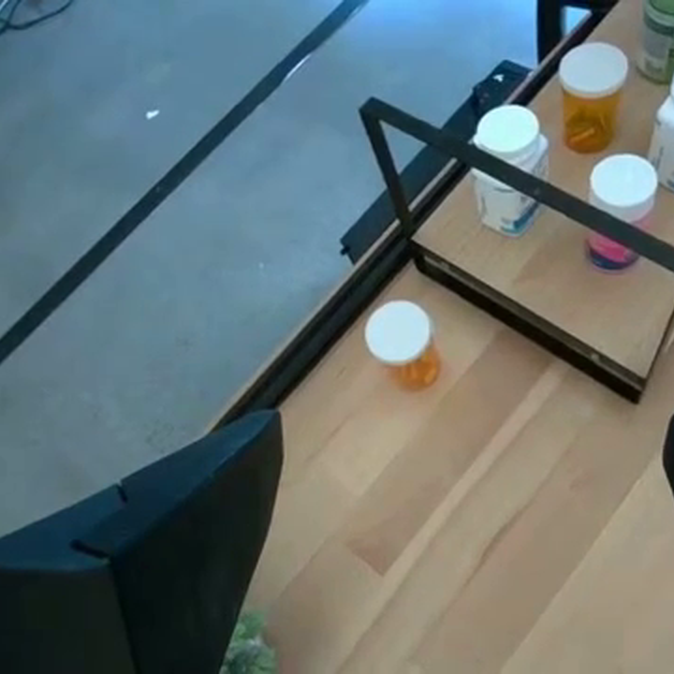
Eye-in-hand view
[INFO] the white cap located at x=399, y=321 breadth: 1.7 inches
[INFO] the pink bottle vs the white cap located at x=399, y=321 farther: the white cap
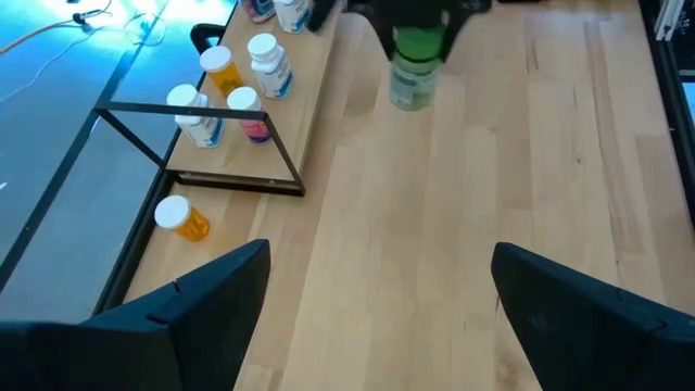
[INFO] the green bottle vs the white cap located at x=172, y=212 farther: the white cap
